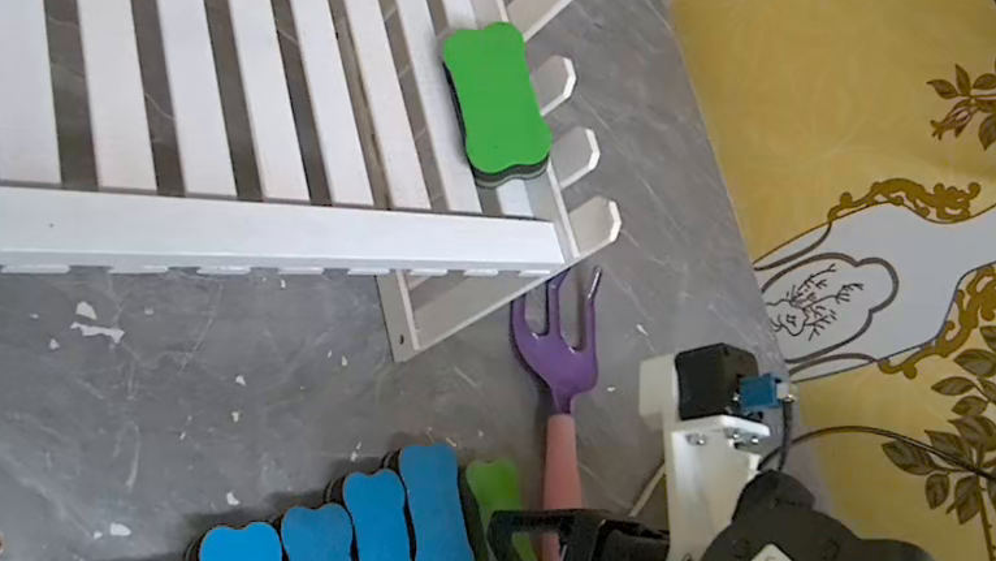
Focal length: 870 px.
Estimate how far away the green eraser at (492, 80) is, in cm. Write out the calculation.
Actual size: about 7.2 cm
Edges: (479, 28), (517, 175)
Size in pixels = sqrt((517 - 479)^2 + (175 - 28)^2) = 152 px
Distance from the camera = focal length * actual size / size in pixels = 870 * 7.2 / 152 = 41.2 cm
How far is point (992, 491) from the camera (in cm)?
69.7
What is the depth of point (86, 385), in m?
0.40
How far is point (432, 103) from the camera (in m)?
0.41
